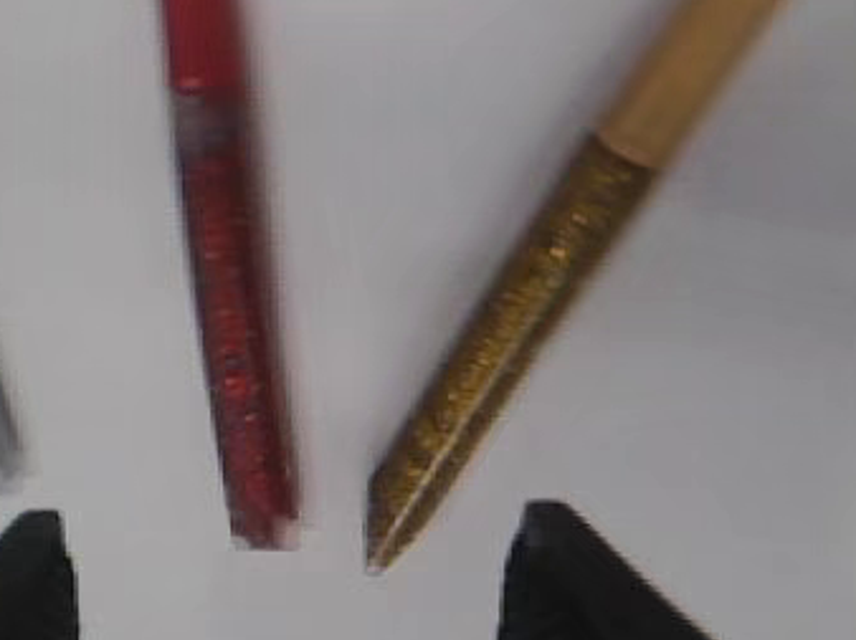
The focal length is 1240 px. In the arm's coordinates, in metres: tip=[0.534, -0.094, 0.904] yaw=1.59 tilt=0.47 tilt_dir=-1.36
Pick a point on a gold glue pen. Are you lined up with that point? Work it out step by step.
Gold glue pen: at (733, 1)
Going straight down, the gripper lands at: (569, 130)
Gap right in the image ~ 0.023 m
Gap up in the image ~ 0.027 m
Image right, in the arm's axes = (cos(yaw), sin(yaw)) = (cos(1.59), sin(1.59)) = (-0.019, 1.000)
Image up, in the arm's axes = (-sin(yaw), cos(yaw)) = (-1.000, -0.019)
Move = gap right * image right + gap up * image up = 0.023 * (-0.019, 1.000) + 0.027 * (-1.000, -0.019) = (-0.027, 0.022) m
Target = tip + move = (0.534, -0.094) + (-0.027, 0.022) = (0.507, -0.072) m
Length of the move = sqrt((-0.027)**2 + 0.022**2) = 0.035 m
Lined up (within 0.02 m)? 0.035 >= 0.02, so no
